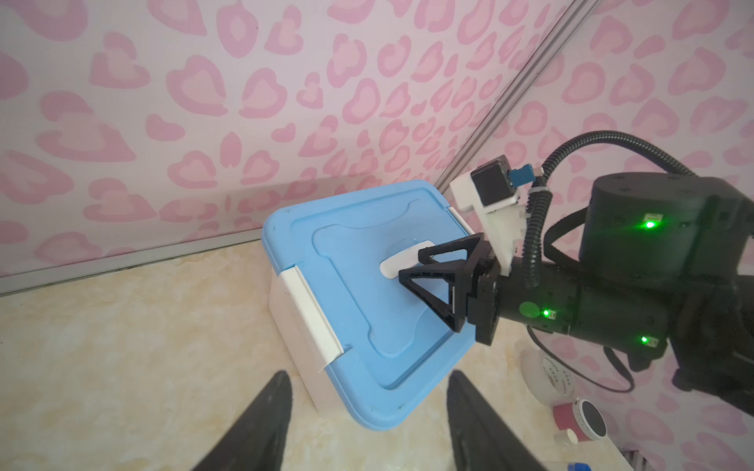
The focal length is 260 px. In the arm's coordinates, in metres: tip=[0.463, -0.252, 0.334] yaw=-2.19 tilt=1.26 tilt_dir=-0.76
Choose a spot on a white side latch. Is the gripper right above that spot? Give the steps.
White side latch: at (310, 318)
Going straight down, the gripper lands at: (251, 468)
Error right in the image ≈ 0.006 m
Error up in the image ≈ 0.090 m
Image right, in the arm's axes = (cos(yaw), sin(yaw)) = (cos(-2.19), sin(-2.19)) = (-0.580, -0.814)
Image up, in the arm's axes = (-sin(yaw), cos(yaw)) = (0.814, -0.580)
Move = error right × image right + error up × image up = 0.006 × (-0.580, -0.814) + 0.090 × (0.814, -0.580) = (0.070, -0.057) m
Goal = tip + move = (0.463, -0.252) + (0.070, -0.057) = (0.533, -0.309) m
Length of the move = √(0.070² + (-0.057)²) = 0.090 m
Lined up (within 0.02 m)? 0.090 ≥ 0.02, so no
